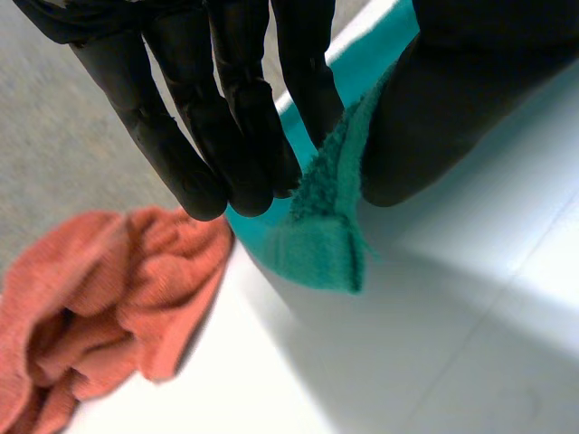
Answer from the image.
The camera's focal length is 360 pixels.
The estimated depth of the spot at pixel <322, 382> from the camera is 0.167m.
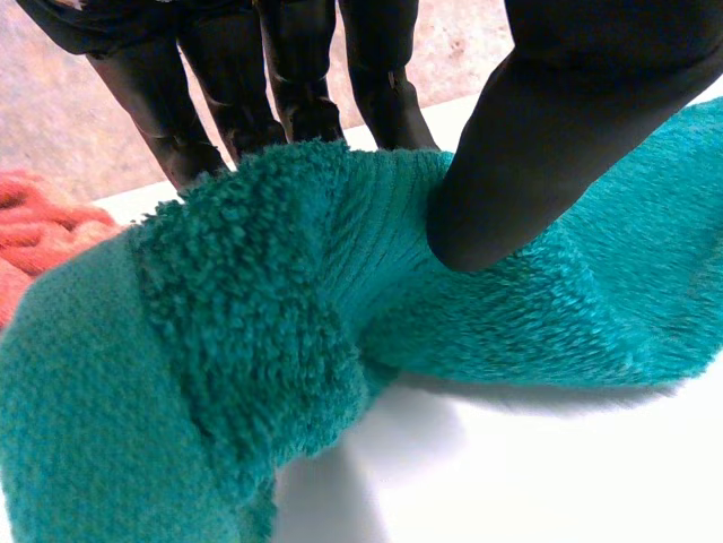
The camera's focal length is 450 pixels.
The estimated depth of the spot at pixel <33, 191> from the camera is 0.287m.
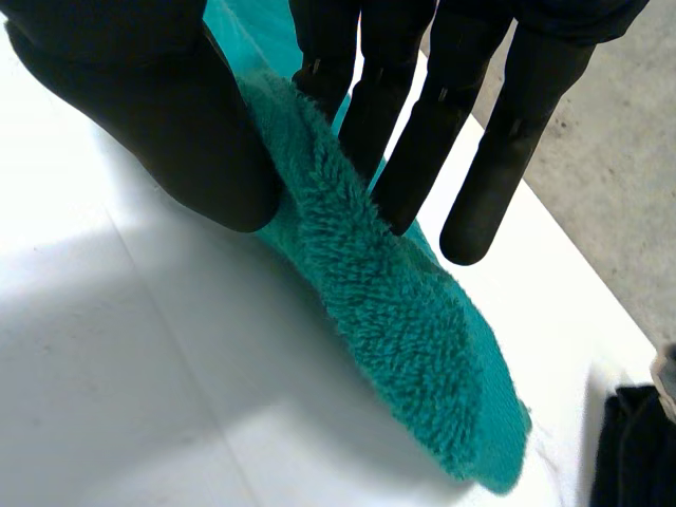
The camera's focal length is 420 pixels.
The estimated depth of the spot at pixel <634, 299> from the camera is 0.537m.
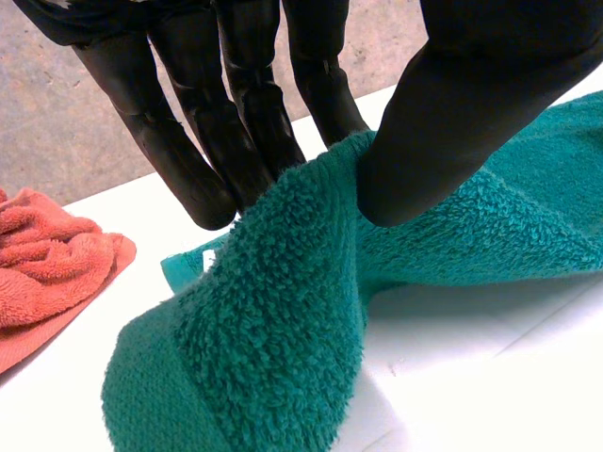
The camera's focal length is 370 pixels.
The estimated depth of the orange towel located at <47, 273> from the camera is 0.283m.
